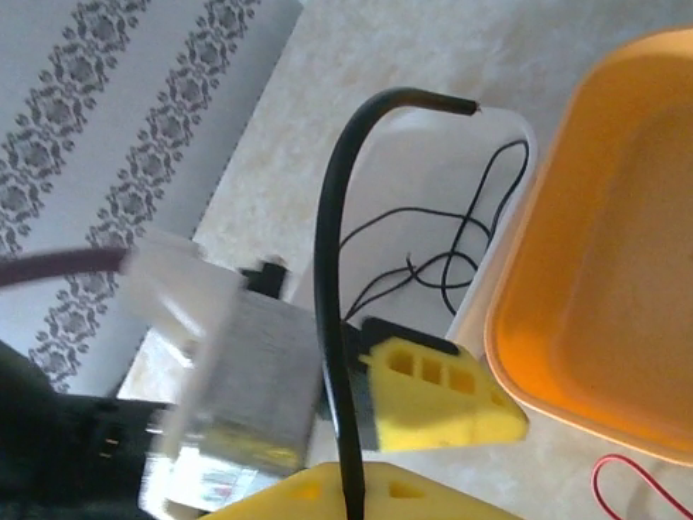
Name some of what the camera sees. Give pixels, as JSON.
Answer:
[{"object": "separate thin black wire", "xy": [457, 239]}]

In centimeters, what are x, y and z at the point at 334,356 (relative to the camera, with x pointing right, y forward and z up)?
(-0.2, 8.1, -1.4)

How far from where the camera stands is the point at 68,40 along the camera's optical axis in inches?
26.57

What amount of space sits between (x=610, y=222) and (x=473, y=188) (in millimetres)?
121

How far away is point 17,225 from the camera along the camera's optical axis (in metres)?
0.675

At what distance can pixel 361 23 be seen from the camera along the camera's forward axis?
69.0cm

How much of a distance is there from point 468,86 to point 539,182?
0.206 metres

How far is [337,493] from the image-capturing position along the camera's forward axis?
0.077m

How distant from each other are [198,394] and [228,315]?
2.0cm

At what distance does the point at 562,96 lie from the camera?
451 millimetres

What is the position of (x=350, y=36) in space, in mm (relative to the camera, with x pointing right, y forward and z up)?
(4, 696, 276)

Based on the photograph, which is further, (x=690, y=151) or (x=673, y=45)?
(x=690, y=151)

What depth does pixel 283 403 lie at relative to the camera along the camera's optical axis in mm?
124

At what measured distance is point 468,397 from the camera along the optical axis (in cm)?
19.7

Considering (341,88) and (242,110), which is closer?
(341,88)

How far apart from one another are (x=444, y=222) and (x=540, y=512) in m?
0.236

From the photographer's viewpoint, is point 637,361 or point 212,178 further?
point 212,178

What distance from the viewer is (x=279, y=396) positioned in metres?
0.124
